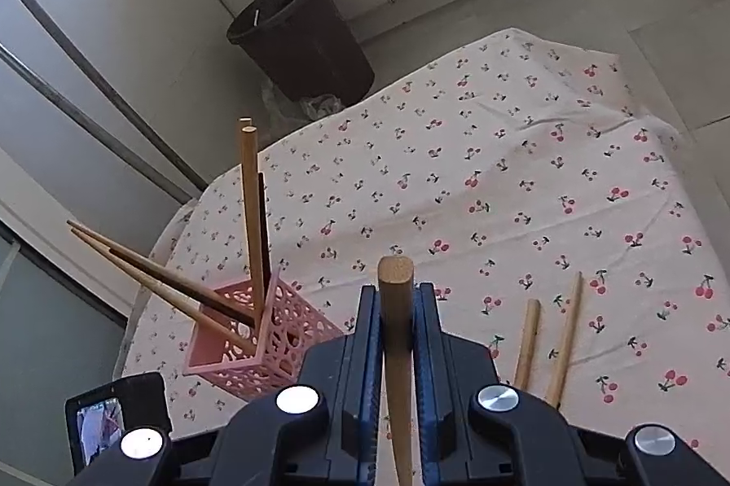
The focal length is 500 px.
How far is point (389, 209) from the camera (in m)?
0.46
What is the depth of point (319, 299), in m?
0.44
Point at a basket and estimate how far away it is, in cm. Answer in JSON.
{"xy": [291, 323], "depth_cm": 33.7}
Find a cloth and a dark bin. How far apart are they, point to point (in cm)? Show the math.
Cloth: at (512, 165), depth: about 42.4 cm
Dark bin: at (295, 32), depth: about 100.4 cm
Gap in the image plane: about 42.9 cm
Depth gap = 100.4 - 42.4 = 58.0 cm
Distance = sqrt(gap in the image plane^2 + depth gap^2) = sqrt(42.9^2 + 58.0^2) = 72.1 cm
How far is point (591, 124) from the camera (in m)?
0.42
